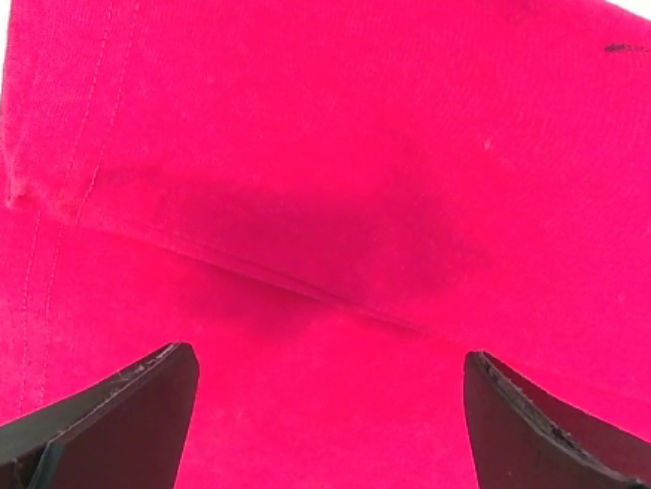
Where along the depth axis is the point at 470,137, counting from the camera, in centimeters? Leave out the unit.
17.4
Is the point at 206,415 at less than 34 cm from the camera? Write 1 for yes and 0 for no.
1
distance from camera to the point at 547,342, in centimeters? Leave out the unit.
19.5
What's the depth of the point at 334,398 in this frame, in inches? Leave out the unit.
7.9
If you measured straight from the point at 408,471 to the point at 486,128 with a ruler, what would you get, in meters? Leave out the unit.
0.127
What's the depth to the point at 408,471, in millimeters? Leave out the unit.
213
